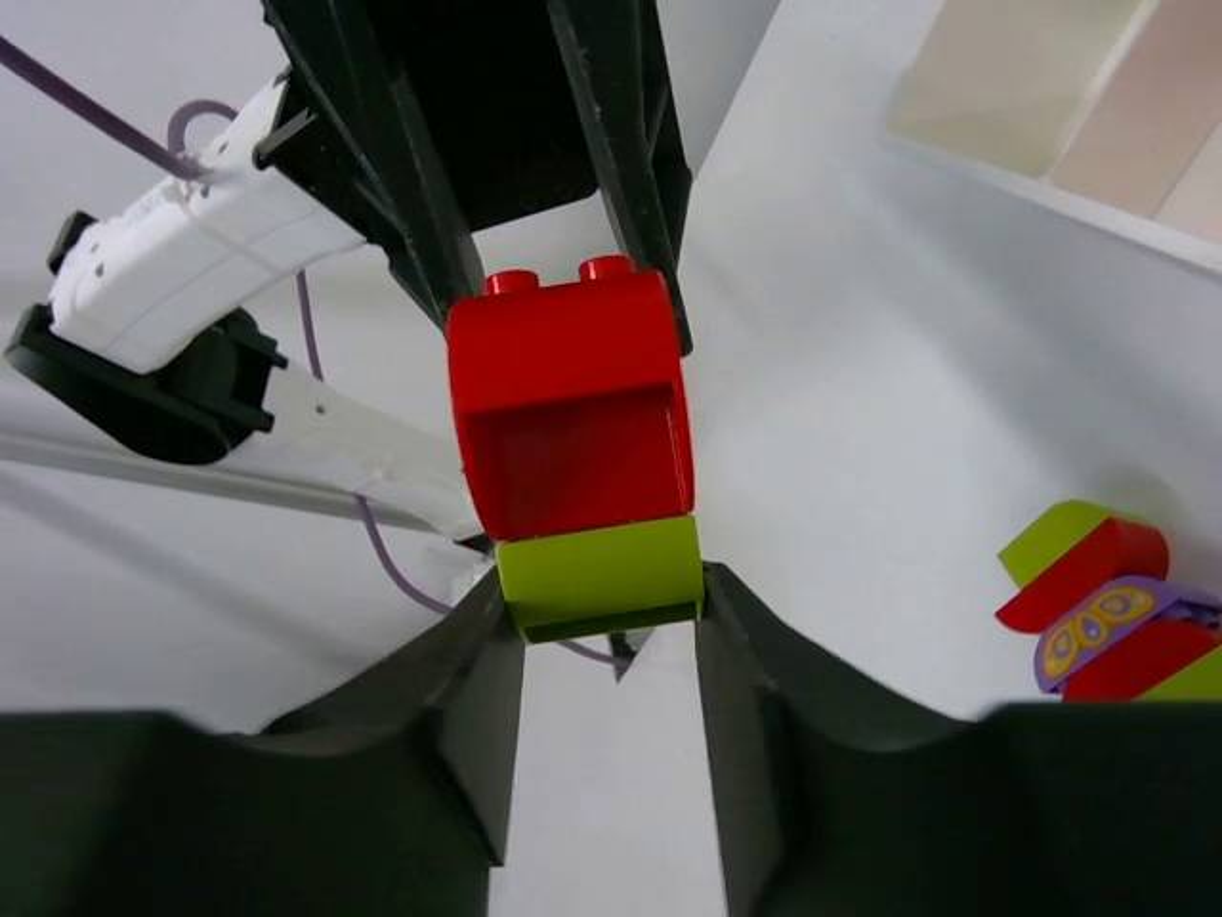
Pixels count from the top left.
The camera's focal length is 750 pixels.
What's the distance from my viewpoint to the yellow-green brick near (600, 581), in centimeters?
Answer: 12.2 cm
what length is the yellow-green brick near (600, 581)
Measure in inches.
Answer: 1.3 in
